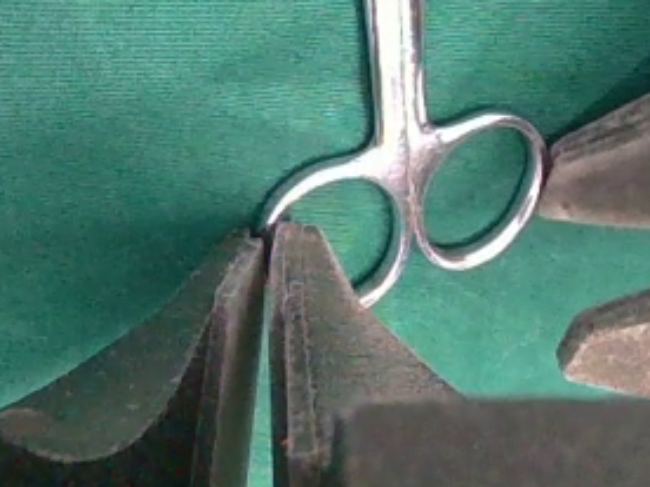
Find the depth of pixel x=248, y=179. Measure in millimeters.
142 millimeters.
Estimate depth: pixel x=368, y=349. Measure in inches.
4 inches.
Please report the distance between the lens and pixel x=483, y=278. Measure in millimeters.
177 millimeters.
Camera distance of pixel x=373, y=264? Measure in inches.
6 inches.
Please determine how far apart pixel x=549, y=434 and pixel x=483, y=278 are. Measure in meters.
0.15 meters.
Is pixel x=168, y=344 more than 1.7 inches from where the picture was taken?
Yes.
